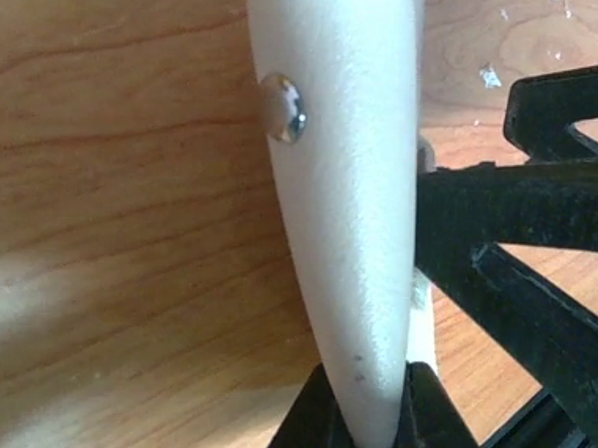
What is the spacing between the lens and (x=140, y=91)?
0.101m

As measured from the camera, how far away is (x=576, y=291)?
253 millimetres

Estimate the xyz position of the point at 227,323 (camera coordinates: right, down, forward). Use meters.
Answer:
(-0.014, 0.019, 0.124)

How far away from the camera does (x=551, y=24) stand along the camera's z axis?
194mm

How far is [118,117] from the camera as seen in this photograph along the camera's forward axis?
0.327ft

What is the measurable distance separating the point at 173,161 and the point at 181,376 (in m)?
0.040

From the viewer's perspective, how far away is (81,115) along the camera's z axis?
0.096m

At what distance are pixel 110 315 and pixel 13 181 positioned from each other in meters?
0.028

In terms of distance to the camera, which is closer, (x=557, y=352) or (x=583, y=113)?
(x=557, y=352)

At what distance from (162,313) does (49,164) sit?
34 mm

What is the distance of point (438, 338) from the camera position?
0.590 feet

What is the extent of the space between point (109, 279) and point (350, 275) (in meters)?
0.048

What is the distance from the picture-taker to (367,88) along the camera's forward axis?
6.9 centimetres

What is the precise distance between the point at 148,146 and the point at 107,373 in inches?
1.51

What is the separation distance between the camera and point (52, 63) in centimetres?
9.1

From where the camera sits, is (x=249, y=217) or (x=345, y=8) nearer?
(x=345, y=8)

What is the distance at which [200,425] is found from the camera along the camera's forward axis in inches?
4.89

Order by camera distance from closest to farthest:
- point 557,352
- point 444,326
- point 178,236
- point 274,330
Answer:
point 557,352 → point 178,236 → point 274,330 → point 444,326

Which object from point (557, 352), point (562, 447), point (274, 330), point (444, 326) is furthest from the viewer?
point (562, 447)

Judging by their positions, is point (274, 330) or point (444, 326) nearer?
point (274, 330)

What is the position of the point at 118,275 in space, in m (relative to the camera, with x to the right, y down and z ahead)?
(-0.029, 0.008, 0.106)

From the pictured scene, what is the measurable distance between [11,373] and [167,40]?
5.7 centimetres

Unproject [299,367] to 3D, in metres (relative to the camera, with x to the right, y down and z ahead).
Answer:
(0.000, 0.032, 0.141)
